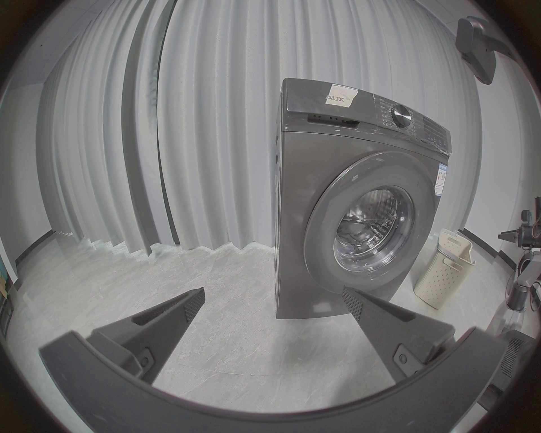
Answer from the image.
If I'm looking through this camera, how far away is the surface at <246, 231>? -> It's roughly 102.6 centimetres from the lens.
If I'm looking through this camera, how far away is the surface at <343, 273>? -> It's roughly 43.7 centimetres from the lens.
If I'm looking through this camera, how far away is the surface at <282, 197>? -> It's roughly 34.4 centimetres from the lens.
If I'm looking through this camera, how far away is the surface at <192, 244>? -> It's roughly 103.1 centimetres from the lens.
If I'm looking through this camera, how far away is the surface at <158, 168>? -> It's roughly 75.3 centimetres from the lens.
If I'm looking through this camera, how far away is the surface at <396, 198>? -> It's roughly 38.9 centimetres from the lens.
